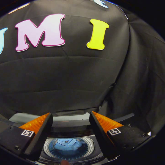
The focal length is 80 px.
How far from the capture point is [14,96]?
546 millimetres

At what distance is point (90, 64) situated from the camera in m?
0.59

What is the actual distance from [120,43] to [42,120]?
753 mm

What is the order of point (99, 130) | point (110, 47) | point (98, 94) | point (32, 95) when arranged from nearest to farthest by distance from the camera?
point (99, 130)
point (110, 47)
point (32, 95)
point (98, 94)

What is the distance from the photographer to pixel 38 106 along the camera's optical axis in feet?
2.39

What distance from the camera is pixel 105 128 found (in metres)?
0.09

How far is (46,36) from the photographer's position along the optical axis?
35.2 cm

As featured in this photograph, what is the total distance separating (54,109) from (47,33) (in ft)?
3.05

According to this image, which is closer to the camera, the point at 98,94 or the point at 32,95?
the point at 32,95

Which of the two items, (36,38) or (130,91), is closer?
(36,38)

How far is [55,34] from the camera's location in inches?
14.27

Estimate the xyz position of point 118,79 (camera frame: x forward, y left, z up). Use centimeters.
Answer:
(75.3, -39.5, 4.4)

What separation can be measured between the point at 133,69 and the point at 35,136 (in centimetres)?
77.7

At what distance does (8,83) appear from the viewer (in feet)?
1.44

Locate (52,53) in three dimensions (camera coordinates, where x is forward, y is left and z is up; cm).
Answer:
(44.7, 19.8, 23.1)

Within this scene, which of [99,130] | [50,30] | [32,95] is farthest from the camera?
[32,95]

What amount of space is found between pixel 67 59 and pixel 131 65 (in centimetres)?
57.4

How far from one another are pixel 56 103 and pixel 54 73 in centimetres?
42.4

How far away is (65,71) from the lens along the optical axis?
565 mm

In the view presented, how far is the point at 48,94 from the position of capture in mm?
667

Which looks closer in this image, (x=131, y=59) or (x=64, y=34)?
(x=64, y=34)

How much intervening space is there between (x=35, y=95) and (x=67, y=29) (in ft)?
2.31

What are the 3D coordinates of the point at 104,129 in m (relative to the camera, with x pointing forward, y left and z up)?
(0.085, -0.036, -0.075)
